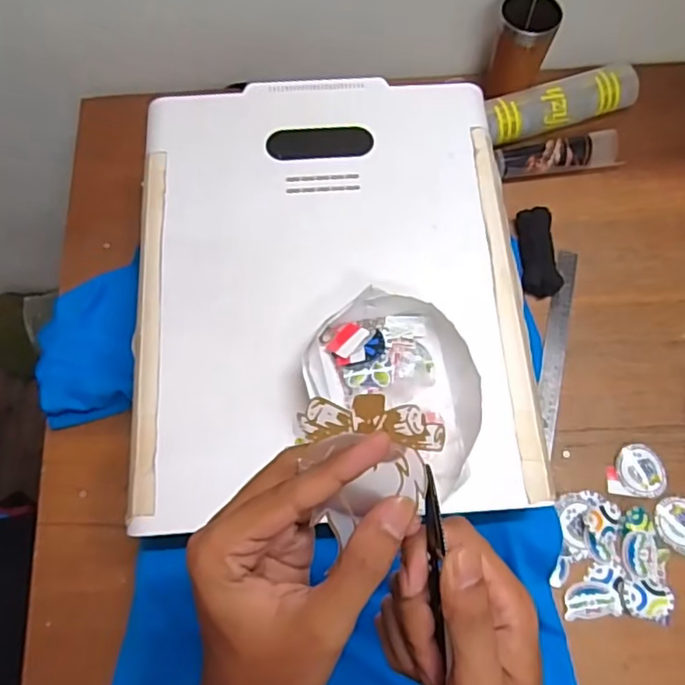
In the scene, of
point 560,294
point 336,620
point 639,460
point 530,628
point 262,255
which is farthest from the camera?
point 560,294

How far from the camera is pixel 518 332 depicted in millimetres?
612

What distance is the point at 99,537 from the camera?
69.2 centimetres

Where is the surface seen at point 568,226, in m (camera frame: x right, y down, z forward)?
(0.329, -0.168, 0.863)

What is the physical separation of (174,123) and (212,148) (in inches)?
2.18

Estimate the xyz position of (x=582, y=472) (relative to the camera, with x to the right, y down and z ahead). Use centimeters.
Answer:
(29.6, 16.0, 72.7)

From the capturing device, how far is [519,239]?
0.83 metres

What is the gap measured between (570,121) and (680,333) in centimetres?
35.5

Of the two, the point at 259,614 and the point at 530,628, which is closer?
the point at 259,614

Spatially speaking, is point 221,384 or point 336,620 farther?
point 221,384

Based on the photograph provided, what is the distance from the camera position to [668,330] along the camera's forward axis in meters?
0.80

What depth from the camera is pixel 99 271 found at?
2.711ft

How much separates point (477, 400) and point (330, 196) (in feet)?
0.94

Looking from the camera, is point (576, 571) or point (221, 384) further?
point (576, 571)

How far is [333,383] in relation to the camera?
58.2 cm

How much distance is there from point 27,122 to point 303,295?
156.3cm

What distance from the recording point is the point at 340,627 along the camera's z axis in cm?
24.5

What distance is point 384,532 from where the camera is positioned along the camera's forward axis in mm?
253

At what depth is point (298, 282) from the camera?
25.22 inches

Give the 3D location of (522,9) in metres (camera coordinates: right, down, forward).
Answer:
(0.255, -0.469, 0.845)

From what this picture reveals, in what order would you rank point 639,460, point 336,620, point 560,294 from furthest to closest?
point 560,294
point 639,460
point 336,620

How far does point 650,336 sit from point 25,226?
1774 millimetres

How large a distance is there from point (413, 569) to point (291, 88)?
0.63m
